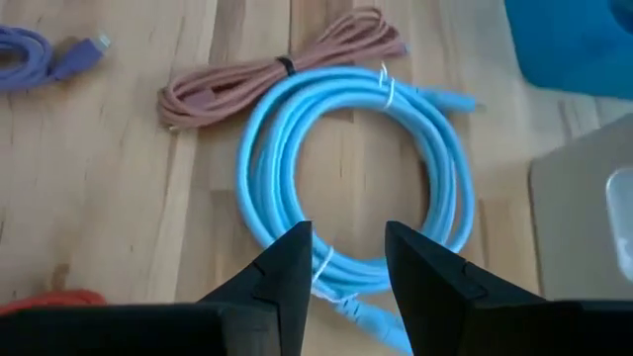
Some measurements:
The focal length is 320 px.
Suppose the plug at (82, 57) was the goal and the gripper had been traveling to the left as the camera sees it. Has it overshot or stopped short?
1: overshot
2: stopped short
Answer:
2
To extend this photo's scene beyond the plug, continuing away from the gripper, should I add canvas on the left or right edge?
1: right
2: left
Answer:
2
